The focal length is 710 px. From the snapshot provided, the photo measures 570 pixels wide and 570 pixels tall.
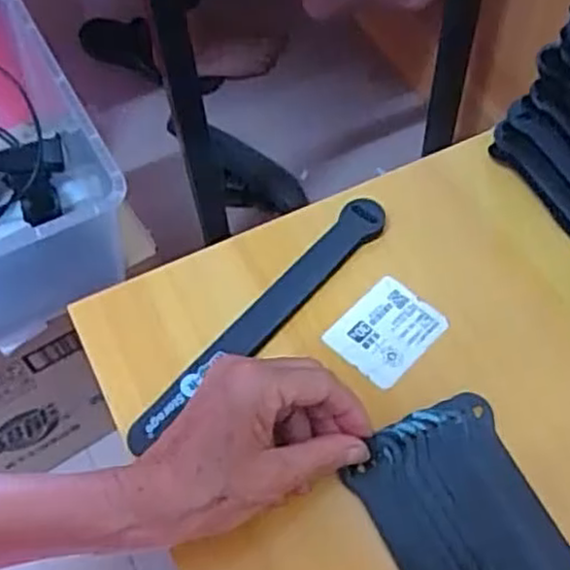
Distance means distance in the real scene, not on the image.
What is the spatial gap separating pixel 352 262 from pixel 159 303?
116mm

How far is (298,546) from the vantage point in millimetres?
337

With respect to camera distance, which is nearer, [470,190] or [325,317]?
[325,317]

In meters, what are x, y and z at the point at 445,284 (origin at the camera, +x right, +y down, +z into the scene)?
(0.099, -0.001, 0.431)

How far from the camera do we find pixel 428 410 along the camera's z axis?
0.372m

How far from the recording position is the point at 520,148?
0.452 metres

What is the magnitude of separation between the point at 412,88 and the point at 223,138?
33.8 centimetres

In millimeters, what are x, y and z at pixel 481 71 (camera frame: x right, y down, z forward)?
(281, -304, 998)

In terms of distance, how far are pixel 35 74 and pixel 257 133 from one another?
626mm

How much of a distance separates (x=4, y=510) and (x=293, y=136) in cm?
107.4

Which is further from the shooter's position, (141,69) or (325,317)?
(141,69)

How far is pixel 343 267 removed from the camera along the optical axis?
1.406 ft

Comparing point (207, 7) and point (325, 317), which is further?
point (207, 7)

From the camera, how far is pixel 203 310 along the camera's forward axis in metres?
0.419

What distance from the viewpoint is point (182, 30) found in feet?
4.006

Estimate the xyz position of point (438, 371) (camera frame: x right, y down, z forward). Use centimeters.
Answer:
(8.6, 4.8, 38.9)

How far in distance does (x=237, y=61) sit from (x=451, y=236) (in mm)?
923

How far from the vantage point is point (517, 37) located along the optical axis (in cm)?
94.3

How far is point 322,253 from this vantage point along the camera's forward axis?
42.8 centimetres

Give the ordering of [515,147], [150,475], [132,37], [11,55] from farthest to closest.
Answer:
[132,37] > [11,55] > [515,147] > [150,475]

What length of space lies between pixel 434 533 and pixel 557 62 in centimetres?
28.1

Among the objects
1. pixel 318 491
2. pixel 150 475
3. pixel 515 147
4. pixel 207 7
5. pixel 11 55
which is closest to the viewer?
pixel 150 475

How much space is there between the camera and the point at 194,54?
1.260 metres
